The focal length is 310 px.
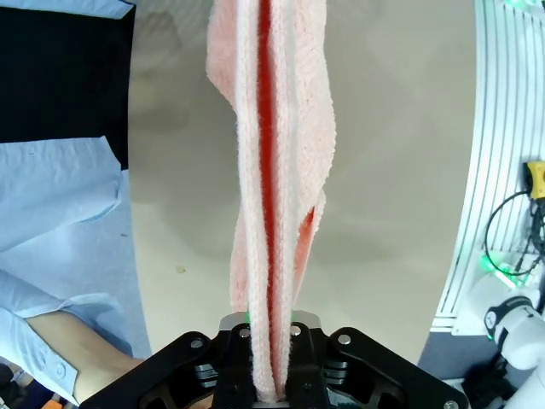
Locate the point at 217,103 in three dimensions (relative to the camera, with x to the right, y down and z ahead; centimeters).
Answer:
(-8.9, -16.2, 47.5)

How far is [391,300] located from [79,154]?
0.581 metres

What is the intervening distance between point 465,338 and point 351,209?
1.712 meters

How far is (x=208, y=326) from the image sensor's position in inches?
23.06

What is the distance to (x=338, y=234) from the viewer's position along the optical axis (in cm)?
49.7

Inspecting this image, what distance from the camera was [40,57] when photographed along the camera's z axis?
1.004 ft

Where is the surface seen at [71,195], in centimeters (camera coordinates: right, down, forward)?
(-30.4, -1.5, 40.0)

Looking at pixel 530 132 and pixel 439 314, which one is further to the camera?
pixel 439 314

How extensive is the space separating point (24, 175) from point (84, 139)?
0.122 meters

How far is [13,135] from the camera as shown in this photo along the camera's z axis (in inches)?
11.85

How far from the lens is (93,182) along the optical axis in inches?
17.08

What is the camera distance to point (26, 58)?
0.286 m

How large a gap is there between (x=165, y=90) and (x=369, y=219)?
0.404 metres

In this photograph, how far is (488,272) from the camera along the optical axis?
0.602 meters

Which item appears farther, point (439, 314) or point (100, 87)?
point (439, 314)

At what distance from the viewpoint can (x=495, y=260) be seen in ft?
1.956

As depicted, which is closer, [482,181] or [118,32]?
[118,32]
